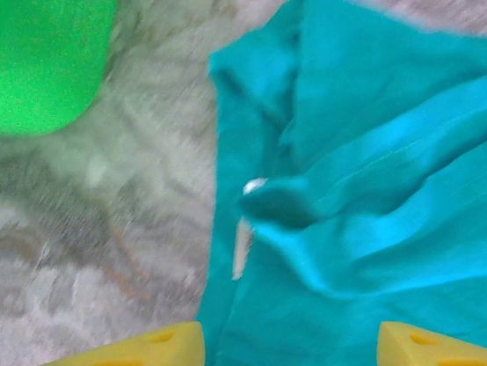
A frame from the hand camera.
To drag the teal t-shirt at [396, 176] toward the middle of the image, which side of it do you hold, right or left?
A. left B. right

A

If you cut the photo in half but wanted to keep the part of the teal t-shirt at [396, 176], which half would you keep, left or right?
A. right B. left

A

